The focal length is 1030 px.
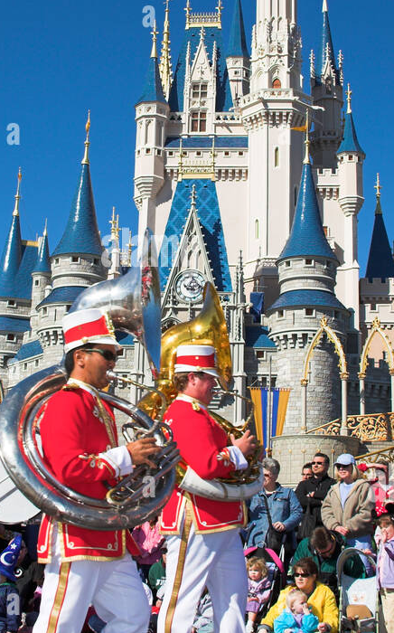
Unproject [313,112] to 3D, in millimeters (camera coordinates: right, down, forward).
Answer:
(6471, -11383, 57753)

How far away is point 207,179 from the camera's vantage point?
55.9 meters

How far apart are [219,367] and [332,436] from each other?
25.6m

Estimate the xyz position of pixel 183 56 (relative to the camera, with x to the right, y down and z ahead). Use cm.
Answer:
(-82, -1614, 6383)

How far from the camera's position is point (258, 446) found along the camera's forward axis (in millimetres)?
6240

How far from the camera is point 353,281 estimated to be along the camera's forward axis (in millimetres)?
51885

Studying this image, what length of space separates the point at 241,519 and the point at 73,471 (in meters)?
1.66

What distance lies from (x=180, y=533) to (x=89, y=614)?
3580 mm

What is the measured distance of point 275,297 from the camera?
51.9 metres

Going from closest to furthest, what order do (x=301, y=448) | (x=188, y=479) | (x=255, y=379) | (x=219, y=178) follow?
(x=188, y=479)
(x=301, y=448)
(x=255, y=379)
(x=219, y=178)

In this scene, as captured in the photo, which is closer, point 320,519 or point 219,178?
point 320,519

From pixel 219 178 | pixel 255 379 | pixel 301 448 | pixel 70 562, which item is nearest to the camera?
pixel 70 562

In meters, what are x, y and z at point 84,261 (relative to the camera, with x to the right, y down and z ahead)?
(-5.64, -2.74, 51.50)

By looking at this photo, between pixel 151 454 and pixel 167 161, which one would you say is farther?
pixel 167 161

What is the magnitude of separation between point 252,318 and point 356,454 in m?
19.4

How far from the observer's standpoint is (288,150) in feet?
177

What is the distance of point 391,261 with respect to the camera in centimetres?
5583

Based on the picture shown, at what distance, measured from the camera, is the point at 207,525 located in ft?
19.7

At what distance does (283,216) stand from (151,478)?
48208 mm

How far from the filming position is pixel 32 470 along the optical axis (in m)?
4.98

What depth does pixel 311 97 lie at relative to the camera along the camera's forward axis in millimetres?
58982

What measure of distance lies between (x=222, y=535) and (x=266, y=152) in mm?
48942
